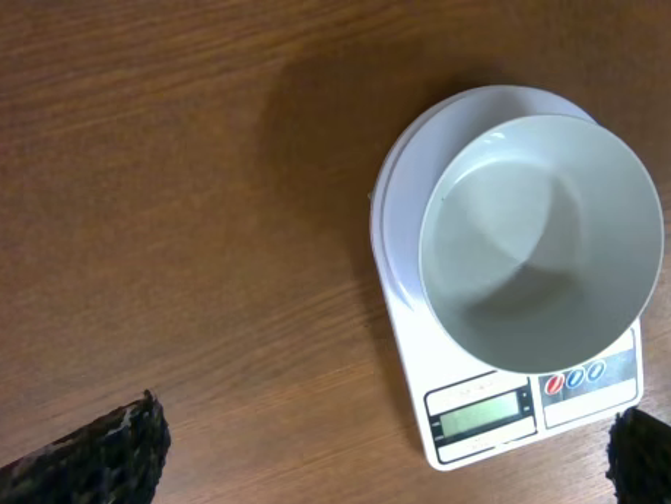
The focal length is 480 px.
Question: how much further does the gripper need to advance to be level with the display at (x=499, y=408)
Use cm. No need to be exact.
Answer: 16cm

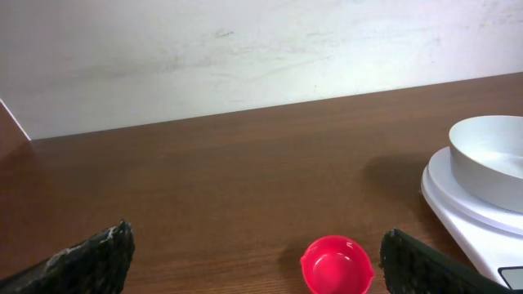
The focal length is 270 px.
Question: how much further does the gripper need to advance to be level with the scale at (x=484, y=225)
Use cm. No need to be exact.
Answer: 12cm

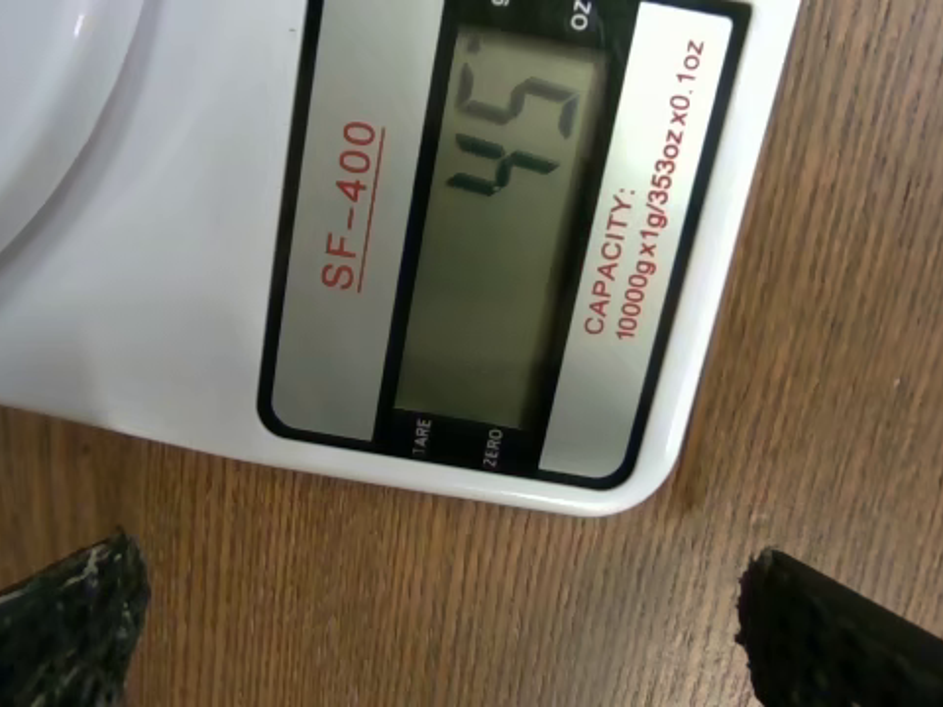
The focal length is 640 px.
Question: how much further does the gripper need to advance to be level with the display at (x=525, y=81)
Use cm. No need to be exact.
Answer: 2cm

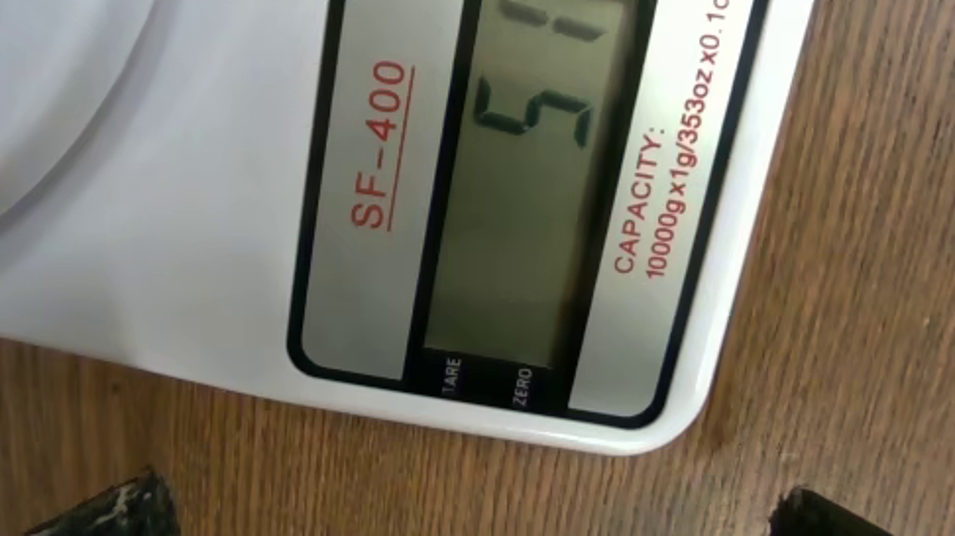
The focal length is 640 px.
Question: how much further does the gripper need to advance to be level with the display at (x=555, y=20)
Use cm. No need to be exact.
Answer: 2cm

